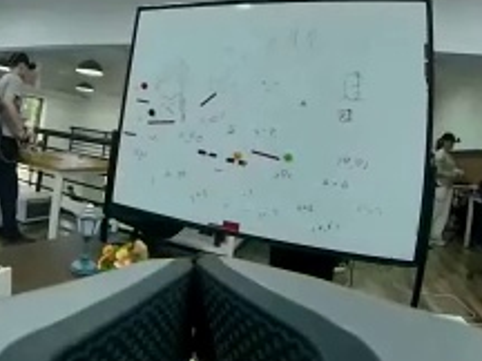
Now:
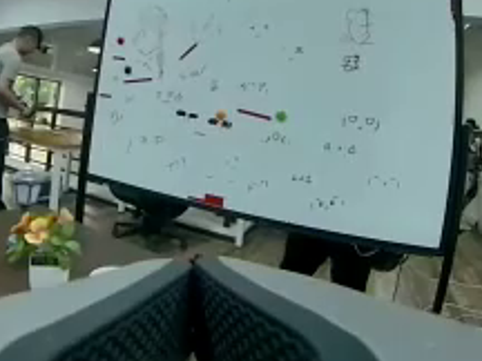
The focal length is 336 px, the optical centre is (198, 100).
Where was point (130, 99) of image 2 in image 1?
[154, 138]
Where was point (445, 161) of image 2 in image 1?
[417, 194]
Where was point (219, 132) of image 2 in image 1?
[236, 169]
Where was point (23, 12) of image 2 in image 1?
[15, 33]
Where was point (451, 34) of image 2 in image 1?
[425, 94]
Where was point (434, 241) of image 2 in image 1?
[409, 257]
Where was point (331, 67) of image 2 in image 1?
[329, 119]
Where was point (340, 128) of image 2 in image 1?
[335, 167]
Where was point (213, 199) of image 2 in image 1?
[230, 225]
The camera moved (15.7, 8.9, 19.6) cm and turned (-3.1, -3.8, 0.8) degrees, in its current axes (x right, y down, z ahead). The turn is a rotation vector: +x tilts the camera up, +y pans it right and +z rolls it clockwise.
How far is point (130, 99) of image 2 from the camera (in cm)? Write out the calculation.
Same point in image 1: (154, 138)
Lens distortion: small
Without the rotation = (154, 138) rotated by (3.1, 3.8, -0.8) degrees = (177, 120)
Shift in x = 177 - 130 = 47 px
Pixels from centre = 177 - 198 = -21 px
Depth = (focal length · move right - pixels from centre · move ahead) / shift = (336 · 15.7 - (-21) · 19.6) / 47 = (5275.2 - (-411.6)) / 47 = 5686.8 / 47 = 121.0 cm
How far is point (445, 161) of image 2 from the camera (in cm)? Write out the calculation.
Same point in image 1: (417, 194)
Lens distortion: too large to triangulate
Estimated depth ≈ 71.9 cm
